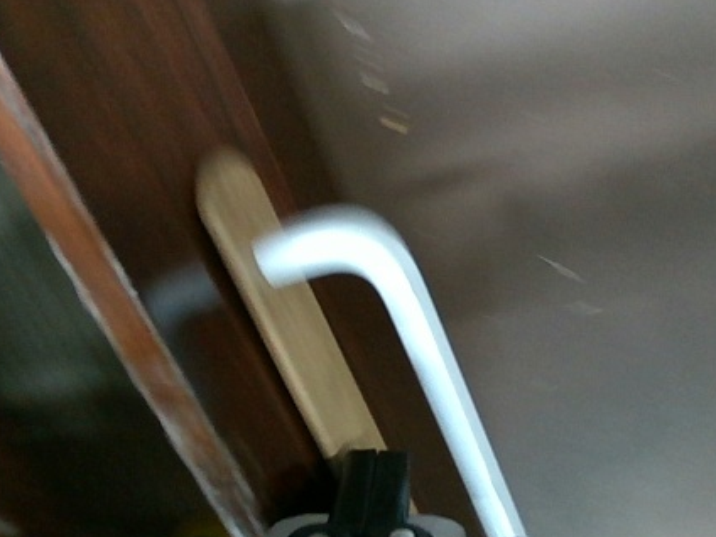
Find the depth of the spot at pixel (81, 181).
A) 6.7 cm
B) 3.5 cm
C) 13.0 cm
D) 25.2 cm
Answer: C) 13.0 cm
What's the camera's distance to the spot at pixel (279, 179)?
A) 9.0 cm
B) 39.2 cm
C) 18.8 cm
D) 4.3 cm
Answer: C) 18.8 cm
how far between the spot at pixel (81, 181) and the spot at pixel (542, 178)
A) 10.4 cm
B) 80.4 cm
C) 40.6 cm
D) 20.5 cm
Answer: D) 20.5 cm
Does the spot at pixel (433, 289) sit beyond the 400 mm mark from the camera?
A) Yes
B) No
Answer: B) No
